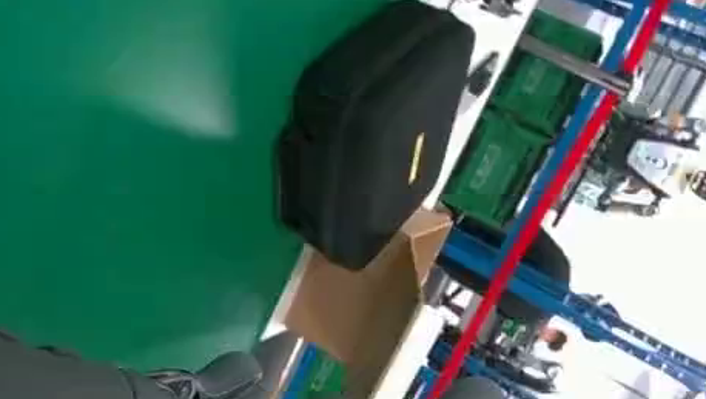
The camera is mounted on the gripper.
If you measured from the camera, would the spot at (x=346, y=117) or the spot at (x=336, y=248) be closer? The spot at (x=346, y=117).
does the camera sit more than 5m from the spot at (x=549, y=159) No.
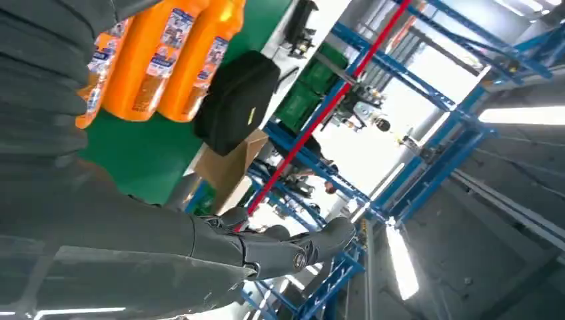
If you measured from the camera, would the spot at (x=138, y=41) or the spot at (x=301, y=126) be closer? The spot at (x=138, y=41).
does the camera sit more than 1m from the spot at (x=313, y=96) Yes.
